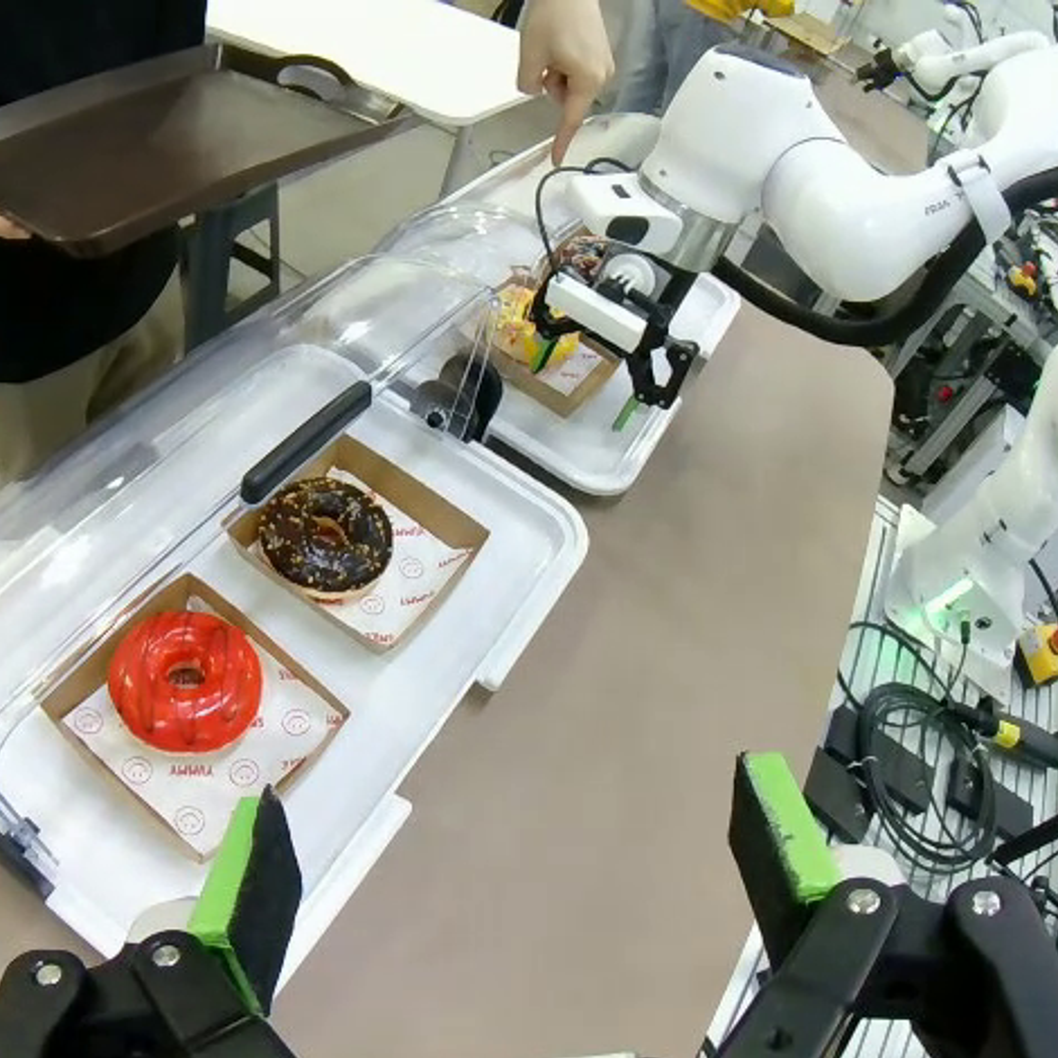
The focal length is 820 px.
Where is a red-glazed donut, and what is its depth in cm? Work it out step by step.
Pixel: (185, 676)
Endpoints: (109, 682), (262, 682)
Size in pixels = 262 - 109 = 153 px
Physical size ≈ 9.5 cm
Depth = focal length · physical size / size in pixels = 820 · 9.5 / 153 = 50.9 cm
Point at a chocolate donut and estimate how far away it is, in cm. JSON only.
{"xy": [327, 539], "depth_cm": 58.9}
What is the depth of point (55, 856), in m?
0.405
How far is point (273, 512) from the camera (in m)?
0.591
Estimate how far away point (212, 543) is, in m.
0.576
